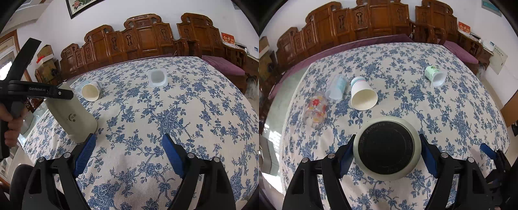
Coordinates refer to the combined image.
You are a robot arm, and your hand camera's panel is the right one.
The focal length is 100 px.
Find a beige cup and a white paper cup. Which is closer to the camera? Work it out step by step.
Beige cup: at (387, 148), depth ≈ 8.8 cm
White paper cup: at (362, 95), depth ≈ 23.9 cm
Depths: 8.8 < 23.9
Closer to the camera: beige cup
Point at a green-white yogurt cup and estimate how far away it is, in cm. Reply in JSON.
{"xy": [436, 76], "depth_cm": 28.4}
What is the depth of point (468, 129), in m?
0.228
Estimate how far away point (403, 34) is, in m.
0.957
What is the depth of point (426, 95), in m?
0.295
